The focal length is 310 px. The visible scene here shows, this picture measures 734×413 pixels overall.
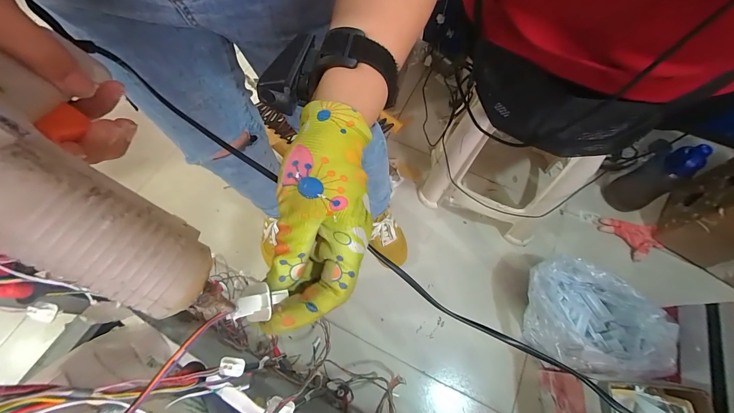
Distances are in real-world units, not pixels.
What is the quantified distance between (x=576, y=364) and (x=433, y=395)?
0.330 m

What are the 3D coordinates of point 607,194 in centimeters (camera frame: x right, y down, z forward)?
(79.0, -3.9, 103.0)

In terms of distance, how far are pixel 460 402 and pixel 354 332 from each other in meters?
0.309

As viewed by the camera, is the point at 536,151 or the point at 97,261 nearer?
the point at 97,261

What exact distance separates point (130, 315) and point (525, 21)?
0.744 meters

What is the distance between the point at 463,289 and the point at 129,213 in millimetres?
854

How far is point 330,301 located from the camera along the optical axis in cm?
18.6

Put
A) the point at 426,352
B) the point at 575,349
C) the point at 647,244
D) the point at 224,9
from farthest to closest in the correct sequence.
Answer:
the point at 647,244 → the point at 426,352 → the point at 575,349 → the point at 224,9

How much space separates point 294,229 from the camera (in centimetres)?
18.8

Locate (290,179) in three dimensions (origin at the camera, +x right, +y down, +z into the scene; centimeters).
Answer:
(-4.6, -1.6, 18.8)

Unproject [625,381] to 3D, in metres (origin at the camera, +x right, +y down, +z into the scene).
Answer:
(0.520, 0.351, 0.630)

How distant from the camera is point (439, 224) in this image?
94.1cm

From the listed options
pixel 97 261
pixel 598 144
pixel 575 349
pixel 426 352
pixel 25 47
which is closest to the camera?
pixel 97 261

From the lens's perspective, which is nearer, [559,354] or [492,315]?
[559,354]

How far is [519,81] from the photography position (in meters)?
0.455

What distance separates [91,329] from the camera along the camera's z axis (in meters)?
0.508

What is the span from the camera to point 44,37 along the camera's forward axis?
0.538ft

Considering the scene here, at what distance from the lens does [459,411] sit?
2.503 feet

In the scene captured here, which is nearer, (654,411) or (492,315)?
(654,411)

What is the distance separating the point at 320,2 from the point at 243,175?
13.55 inches

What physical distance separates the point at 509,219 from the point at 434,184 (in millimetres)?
217

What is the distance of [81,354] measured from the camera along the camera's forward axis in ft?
1.323

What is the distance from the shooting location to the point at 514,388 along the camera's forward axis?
2.621 feet
